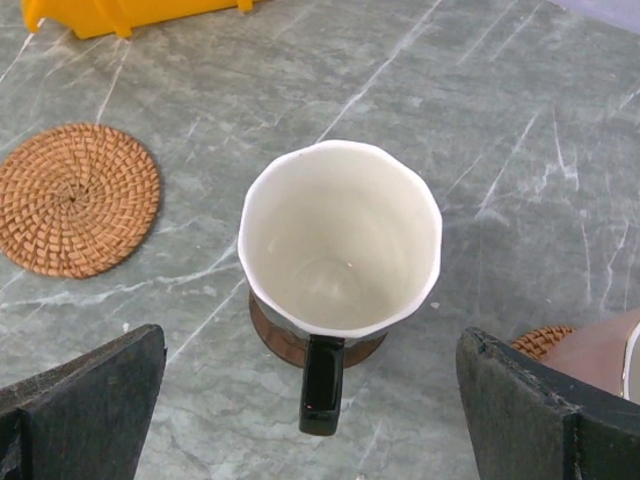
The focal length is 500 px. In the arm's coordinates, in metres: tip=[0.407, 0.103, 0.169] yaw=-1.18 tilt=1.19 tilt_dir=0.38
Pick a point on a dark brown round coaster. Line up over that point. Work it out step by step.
Dark brown round coaster: at (288, 353)
Spot straight below the gripper: (308, 364)
Offset right in the image ≈ -0.012 m
Offset up in the image ≈ 0.021 m
Image right, in the arm's axes = (cos(yaw), sin(yaw)) = (cos(-1.18), sin(-1.18)) = (0.381, -0.925)
Image up, in the arm's axes = (-sin(yaw), cos(yaw)) = (0.925, 0.381)
Move = offset right × image right + offset up × image up = -0.012 × (0.381, -0.925) + 0.021 × (0.925, 0.381) = (0.015, 0.019) m
Goal = tip + move = (0.407, 0.103) + (0.015, 0.019) = (0.422, 0.122) m
Distance to move = √(0.015² + 0.019²) = 0.024 m
Lined up to begin with (within 0.02 m)? 0.024 ≥ 0.02, so no
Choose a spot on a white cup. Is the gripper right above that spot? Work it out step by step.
White cup: at (342, 220)
Spot straight below the gripper: (308, 364)
Offset right in the image ≈ 0.016 m
Offset up in the image ≈ 0.082 m
Image right, in the arm's axes = (cos(yaw), sin(yaw)) = (cos(-1.18), sin(-1.18)) = (0.381, -0.925)
Image up, in the arm's axes = (-sin(yaw), cos(yaw)) = (0.925, 0.381)
Move = offset right × image right + offset up × image up = 0.016 × (0.381, -0.925) + 0.082 × (0.925, 0.381) = (0.082, 0.016) m
Goal = tip + move = (0.407, 0.103) + (0.082, 0.016) = (0.489, 0.119) m
Distance to move = √(0.082² + 0.016²) = 0.084 m
Lined up (within 0.02 m)? 0.084 ≥ 0.02, so no
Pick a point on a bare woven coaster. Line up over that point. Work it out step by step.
Bare woven coaster: at (75, 182)
Spot straight below the gripper: (308, 364)
Offset right in the image ≈ -0.152 m
Offset up in the image ≈ 0.127 m
Image right, in the arm's axes = (cos(yaw), sin(yaw)) = (cos(-1.18), sin(-1.18)) = (0.381, -0.925)
Image up, in the arm's axes = (-sin(yaw), cos(yaw)) = (0.925, 0.381)
Move = offset right × image right + offset up × image up = -0.152 × (0.381, -0.925) + 0.127 × (0.925, 0.381) = (0.060, 0.189) m
Goal = tip + move = (0.407, 0.103) + (0.060, 0.189) = (0.467, 0.292) m
Distance to move = √(0.060² + 0.189²) = 0.198 m
Lined up to begin with (within 0.02 m)? 0.198 ≥ 0.02, so no
